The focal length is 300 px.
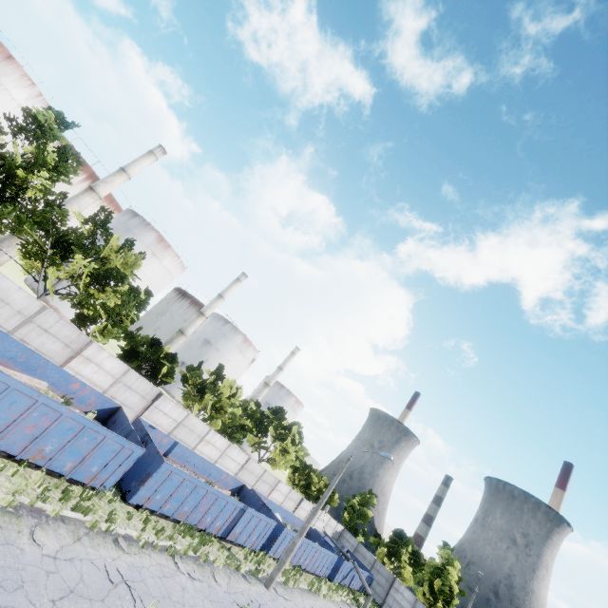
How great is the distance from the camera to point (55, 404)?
11.0m

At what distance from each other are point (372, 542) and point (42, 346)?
170ft

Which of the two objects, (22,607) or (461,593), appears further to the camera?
(461,593)

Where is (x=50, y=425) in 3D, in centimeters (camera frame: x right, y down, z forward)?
(-921, 441, 1106)

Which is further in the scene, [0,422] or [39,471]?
[39,471]

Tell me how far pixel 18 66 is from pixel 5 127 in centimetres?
657

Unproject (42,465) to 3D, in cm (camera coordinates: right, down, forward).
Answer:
(-964, 593, 1120)

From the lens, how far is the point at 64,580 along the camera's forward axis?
8344mm

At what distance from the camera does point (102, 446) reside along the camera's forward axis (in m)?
12.5

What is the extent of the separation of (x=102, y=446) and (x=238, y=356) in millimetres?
49282

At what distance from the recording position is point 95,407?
1588 centimetres

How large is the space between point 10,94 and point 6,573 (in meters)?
46.3

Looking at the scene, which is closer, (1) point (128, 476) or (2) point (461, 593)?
(1) point (128, 476)

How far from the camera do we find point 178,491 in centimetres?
1544

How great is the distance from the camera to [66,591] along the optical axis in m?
8.12

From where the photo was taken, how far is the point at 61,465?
11.6 m

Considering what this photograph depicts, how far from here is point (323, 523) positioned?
4016 cm

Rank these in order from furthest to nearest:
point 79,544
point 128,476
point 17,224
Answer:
point 17,224 > point 128,476 > point 79,544

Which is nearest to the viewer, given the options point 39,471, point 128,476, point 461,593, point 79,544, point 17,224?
point 79,544

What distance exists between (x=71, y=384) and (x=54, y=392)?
72 centimetres

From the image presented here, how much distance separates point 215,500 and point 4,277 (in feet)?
51.2

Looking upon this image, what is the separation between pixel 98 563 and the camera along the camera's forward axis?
970 centimetres

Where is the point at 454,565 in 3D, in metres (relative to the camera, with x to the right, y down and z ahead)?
(18.88, 32.82, 38.12)
